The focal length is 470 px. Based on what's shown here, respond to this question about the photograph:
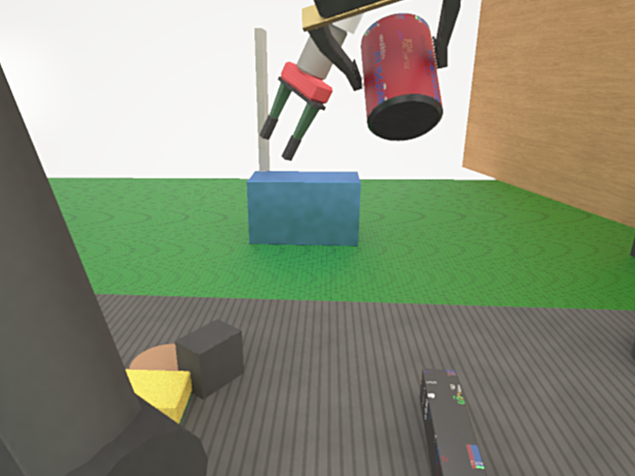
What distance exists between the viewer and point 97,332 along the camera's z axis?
0.226 meters

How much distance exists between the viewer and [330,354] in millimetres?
642

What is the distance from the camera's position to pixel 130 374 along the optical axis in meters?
0.531

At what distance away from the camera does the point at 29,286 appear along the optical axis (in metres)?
0.189

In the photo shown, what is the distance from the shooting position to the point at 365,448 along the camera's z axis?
0.484m

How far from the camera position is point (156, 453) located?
0.250 meters

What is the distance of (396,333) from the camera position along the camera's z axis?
697 mm

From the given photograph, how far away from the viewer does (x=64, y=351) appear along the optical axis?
0.208 metres
